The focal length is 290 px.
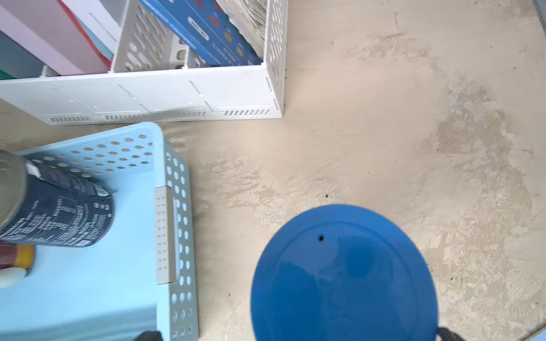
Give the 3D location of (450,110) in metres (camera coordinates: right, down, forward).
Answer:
(0.208, -0.065, 0.322)

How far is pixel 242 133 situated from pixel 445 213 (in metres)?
0.249

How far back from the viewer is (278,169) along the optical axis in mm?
344

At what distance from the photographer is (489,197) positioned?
284 millimetres

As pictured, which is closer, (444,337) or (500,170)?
(444,337)

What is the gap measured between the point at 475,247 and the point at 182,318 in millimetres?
298

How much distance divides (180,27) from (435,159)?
0.290 m

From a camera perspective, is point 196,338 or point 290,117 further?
point 290,117

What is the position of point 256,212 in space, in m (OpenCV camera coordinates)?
(-0.017, 0.046, 0.333)

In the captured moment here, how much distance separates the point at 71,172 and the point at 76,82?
9.6cm

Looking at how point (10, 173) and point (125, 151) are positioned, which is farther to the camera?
point (125, 151)

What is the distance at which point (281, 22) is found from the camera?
0.373 m

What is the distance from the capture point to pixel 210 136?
14.85 inches

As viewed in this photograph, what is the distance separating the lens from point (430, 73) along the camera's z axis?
34.1 centimetres

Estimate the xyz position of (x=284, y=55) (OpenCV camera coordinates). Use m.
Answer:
(0.016, -0.139, 0.385)

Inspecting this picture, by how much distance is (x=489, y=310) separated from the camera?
0.830 feet

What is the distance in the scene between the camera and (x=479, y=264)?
267mm

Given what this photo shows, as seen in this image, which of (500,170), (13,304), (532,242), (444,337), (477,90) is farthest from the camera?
(13,304)

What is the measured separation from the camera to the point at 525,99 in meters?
0.308

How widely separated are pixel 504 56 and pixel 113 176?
1.640 ft

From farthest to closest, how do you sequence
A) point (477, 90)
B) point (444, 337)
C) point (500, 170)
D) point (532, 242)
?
point (477, 90)
point (500, 170)
point (532, 242)
point (444, 337)

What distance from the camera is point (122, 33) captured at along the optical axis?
333mm

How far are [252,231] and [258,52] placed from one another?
20.4cm
